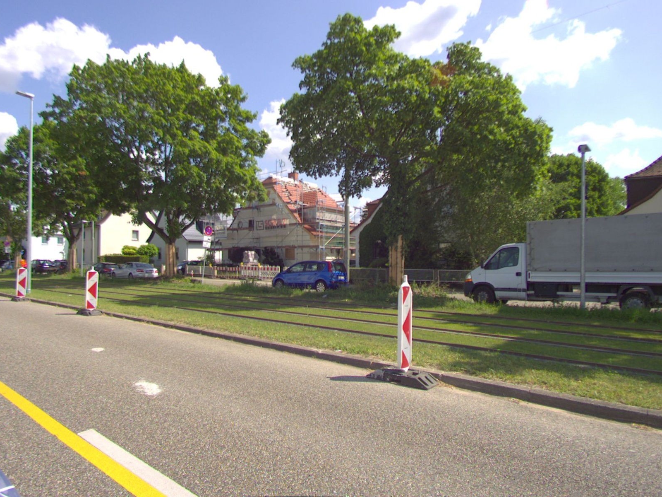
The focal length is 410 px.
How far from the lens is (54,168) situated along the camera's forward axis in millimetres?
33682

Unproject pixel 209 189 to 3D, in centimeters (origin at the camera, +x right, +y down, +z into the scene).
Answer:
(-847, -398, 2801)

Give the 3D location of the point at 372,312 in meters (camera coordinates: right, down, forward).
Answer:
(1.16, 1.80, 12.02)

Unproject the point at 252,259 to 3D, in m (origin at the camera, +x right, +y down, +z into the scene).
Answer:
(-7.07, 0.92, 36.49)

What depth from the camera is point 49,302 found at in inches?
537

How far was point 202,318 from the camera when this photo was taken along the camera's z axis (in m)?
10.6

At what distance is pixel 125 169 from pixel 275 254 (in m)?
17.4

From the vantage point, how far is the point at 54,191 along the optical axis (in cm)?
3619

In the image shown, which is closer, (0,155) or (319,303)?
(319,303)

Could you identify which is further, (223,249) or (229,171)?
(223,249)

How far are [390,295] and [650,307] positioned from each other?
23.1 ft

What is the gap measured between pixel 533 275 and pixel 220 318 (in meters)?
9.81

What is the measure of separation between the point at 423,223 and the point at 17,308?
21722 mm

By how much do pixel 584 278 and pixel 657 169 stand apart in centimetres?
1831

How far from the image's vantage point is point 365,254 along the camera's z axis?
33.4 metres

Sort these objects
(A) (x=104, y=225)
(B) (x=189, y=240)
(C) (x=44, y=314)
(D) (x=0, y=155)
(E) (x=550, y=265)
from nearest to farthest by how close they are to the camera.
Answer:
1. (C) (x=44, y=314)
2. (E) (x=550, y=265)
3. (D) (x=0, y=155)
4. (B) (x=189, y=240)
5. (A) (x=104, y=225)

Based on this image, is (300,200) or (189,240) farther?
(189,240)

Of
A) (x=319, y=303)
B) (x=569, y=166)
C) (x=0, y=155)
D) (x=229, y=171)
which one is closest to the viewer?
(x=319, y=303)

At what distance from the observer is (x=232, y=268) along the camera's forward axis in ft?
134

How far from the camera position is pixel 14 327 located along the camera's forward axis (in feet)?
27.8

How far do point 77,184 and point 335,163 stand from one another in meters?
27.3

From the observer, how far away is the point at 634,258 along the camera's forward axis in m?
12.2

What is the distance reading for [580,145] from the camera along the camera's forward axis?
1209 centimetres
